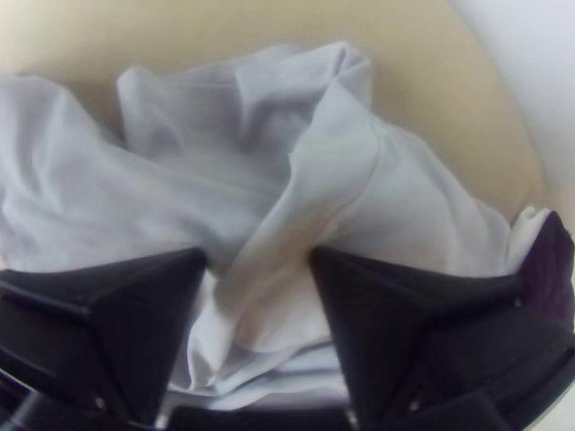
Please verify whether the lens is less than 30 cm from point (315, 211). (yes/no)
Yes.
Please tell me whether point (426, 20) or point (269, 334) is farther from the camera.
Point (426, 20).
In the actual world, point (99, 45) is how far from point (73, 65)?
2.0 cm.
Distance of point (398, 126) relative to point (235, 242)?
13.6 cm.
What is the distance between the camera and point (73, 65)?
10.8 cm.
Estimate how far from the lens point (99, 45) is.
11.1 cm.
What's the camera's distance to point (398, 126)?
17.1 cm.
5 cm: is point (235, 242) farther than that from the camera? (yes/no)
Yes.
